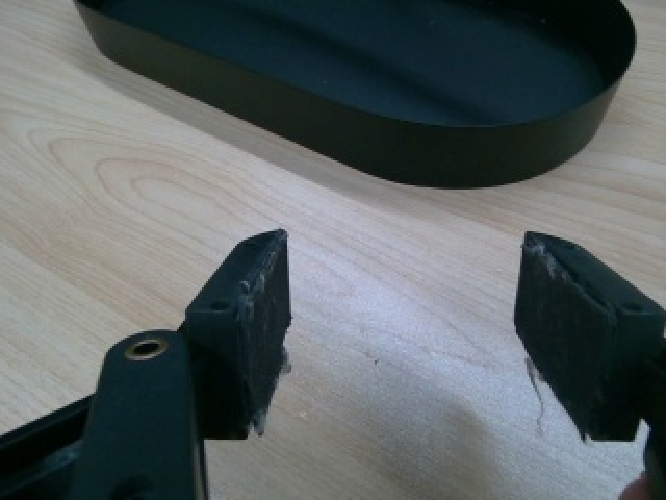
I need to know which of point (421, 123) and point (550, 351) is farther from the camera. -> point (421, 123)
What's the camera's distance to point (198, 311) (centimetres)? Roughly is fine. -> 7
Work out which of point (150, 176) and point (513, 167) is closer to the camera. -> point (513, 167)
